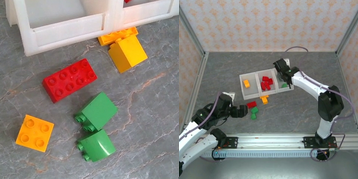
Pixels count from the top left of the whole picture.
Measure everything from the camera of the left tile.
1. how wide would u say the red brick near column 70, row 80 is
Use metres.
0.031 metres.
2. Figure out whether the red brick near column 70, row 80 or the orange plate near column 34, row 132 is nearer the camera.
The orange plate.
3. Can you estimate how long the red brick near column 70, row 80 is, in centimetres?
6.6 centimetres.
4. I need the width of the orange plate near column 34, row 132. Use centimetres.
3.2 centimetres.
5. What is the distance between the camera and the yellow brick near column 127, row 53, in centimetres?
26.1 centimetres.
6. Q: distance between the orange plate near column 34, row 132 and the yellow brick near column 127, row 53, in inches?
6.3 inches.
